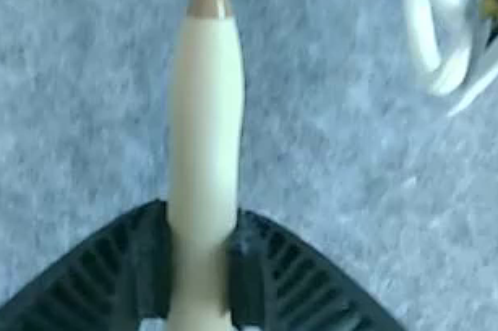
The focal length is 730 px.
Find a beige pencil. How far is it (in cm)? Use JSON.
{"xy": [210, 60], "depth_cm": 11.0}
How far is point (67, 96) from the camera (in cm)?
18.2
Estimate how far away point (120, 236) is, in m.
0.120
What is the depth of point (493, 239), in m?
0.207
